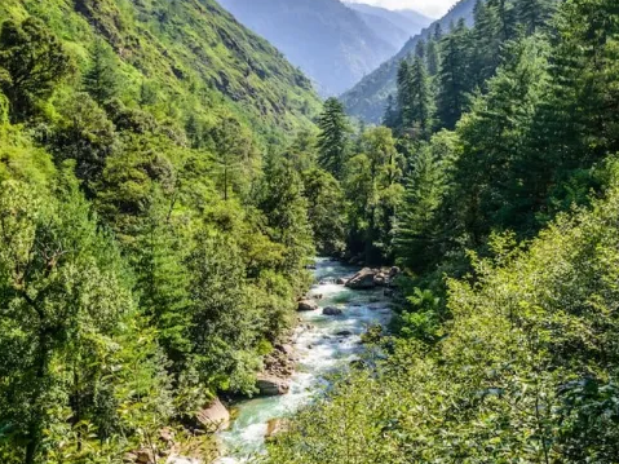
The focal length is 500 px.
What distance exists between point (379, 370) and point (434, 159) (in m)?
59.8

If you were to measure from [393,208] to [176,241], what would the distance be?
140ft

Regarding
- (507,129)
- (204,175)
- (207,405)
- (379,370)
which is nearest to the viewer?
(379,370)

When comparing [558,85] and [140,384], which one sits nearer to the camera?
[140,384]

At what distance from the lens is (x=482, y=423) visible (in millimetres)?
7020

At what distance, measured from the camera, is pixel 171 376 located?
27498 mm

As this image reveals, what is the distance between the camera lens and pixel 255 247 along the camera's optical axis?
145 ft

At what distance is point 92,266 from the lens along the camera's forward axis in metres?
19.5

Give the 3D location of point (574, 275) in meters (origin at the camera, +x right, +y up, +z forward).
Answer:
(8.05, -1.31, 14.82)

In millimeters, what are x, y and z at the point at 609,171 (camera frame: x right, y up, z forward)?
(16293, 3319, 26067)

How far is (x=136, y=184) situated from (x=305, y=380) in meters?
21.3

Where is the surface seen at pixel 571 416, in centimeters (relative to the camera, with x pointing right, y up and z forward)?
(329, -230, 623)

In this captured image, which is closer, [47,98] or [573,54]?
[573,54]

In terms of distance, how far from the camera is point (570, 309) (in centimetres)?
1397

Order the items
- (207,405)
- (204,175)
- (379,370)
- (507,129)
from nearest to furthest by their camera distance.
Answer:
(379,370), (207,405), (507,129), (204,175)

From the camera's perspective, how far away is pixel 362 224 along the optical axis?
76370mm

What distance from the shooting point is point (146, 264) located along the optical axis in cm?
3233

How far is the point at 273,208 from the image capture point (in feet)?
178

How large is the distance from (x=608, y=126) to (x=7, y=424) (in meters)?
38.0

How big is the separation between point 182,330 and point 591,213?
967 inches

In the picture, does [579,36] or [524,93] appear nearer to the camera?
[579,36]

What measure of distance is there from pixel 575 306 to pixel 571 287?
77 cm

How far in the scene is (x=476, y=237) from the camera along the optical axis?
45340mm
